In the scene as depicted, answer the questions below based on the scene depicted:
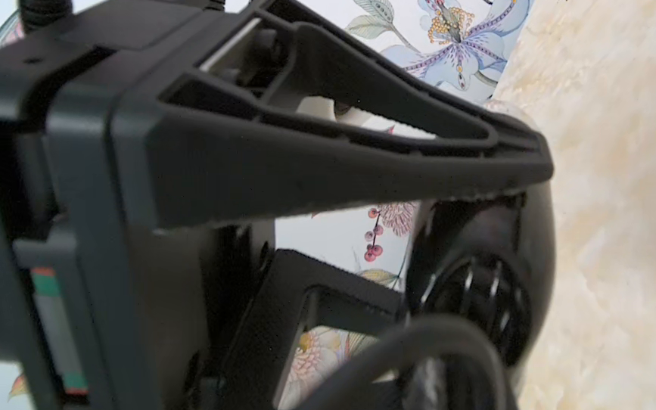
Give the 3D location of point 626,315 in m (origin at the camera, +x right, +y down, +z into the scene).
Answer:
(0.137, 0.049, 0.222)

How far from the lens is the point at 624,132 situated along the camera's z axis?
27.0 centimetres

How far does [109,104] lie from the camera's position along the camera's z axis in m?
0.08

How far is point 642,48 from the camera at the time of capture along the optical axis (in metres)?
0.28

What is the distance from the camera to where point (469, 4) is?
1.872 ft

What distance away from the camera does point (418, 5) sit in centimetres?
56.7

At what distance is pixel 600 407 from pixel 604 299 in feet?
0.15

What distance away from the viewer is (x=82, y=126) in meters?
0.08

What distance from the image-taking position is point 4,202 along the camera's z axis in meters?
0.09

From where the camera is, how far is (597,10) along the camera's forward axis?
0.36 meters

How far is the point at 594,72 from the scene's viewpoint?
0.33 metres

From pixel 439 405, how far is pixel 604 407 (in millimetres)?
173

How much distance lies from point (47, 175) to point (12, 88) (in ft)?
0.04

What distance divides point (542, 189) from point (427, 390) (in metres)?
0.04

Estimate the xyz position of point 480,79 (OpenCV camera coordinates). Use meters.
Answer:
(0.184, -0.142, 0.586)

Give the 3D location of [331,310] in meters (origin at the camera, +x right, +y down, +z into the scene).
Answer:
(0.002, 0.025, 0.147)
